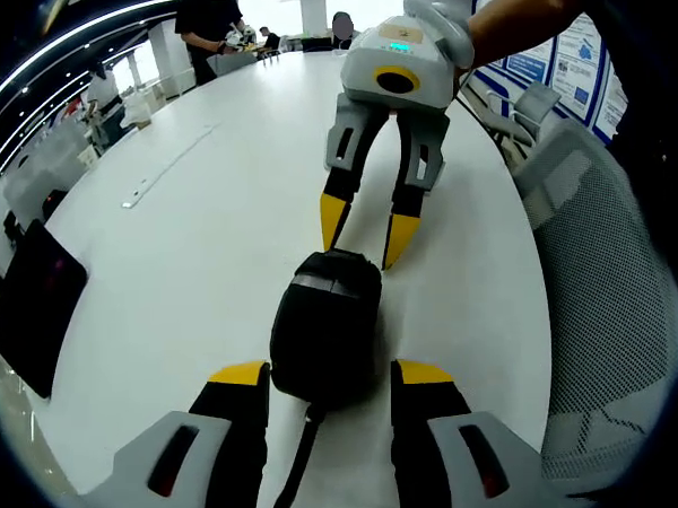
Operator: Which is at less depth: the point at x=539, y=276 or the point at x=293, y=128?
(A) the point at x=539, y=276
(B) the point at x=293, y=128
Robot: A
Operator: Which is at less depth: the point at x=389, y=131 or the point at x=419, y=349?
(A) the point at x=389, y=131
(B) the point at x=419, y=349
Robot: B
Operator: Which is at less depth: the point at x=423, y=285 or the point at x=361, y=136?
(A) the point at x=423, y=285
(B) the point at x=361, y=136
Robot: B
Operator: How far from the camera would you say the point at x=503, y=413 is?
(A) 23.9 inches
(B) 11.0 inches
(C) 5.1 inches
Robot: C
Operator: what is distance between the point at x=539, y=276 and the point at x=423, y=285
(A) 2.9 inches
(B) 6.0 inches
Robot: B
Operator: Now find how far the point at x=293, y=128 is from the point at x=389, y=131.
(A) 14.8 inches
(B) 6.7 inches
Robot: B
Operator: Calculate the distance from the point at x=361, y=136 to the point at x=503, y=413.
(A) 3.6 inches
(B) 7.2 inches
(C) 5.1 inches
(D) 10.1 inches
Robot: D
